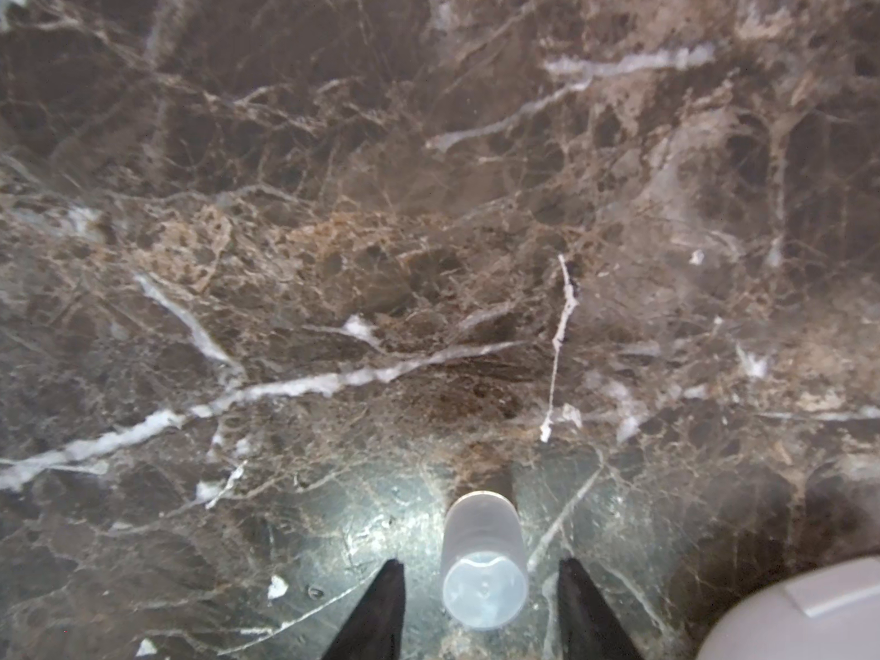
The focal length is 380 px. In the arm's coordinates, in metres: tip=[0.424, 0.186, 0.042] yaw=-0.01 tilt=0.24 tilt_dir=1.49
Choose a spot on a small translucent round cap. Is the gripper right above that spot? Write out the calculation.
Small translucent round cap: pixel (484, 556)
Spot straight below the gripper: (473, 478)
Gap right in the picture ≈ 0.003 m
Gap up in the picture ≈ -0.006 m
Picture right, in the arm's axes = (cos(yaw), sin(yaw)) = (cos(-0.01), sin(-0.01)) = (1.000, -0.010)
Picture up, in the arm's axes = (-sin(yaw), cos(yaw)) = (0.010, 1.000)
Move = gap right × picture right + gap up × picture up = 0.003 × (1.000, -0.010) + (-0.006) × (0.010, 1.000) = (0.003, -0.006) m
Goal = tip + move = (0.424, 0.186) + (0.003, -0.006) = (0.427, 0.180) m
Distance to move = √(0.003² + (-0.006)²) = 0.007 m
Lined up (within 0.02 m)? 0.007 < 0.02, so yes
